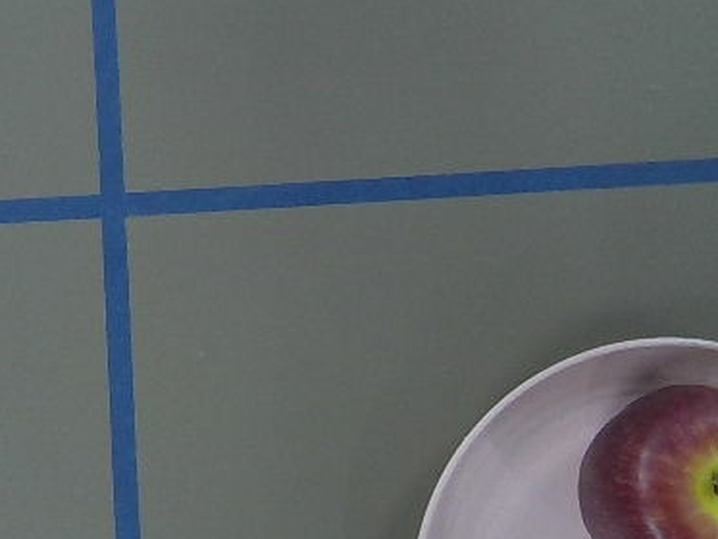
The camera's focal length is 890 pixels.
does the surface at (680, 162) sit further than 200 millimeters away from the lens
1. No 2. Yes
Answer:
2.
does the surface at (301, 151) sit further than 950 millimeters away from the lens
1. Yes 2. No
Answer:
2.
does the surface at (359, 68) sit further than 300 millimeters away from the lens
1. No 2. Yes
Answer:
2.
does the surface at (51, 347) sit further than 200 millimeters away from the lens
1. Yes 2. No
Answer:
1.
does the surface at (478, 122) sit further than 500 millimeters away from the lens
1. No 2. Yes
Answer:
1.
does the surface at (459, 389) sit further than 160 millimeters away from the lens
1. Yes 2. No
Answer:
1.
